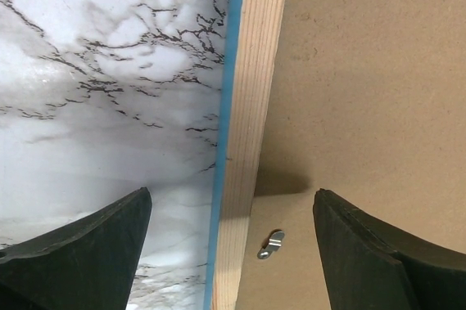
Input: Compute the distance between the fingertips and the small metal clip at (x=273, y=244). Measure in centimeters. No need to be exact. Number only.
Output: 5
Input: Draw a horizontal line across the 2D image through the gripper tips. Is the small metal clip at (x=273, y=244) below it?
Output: yes
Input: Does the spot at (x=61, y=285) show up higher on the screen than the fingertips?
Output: no
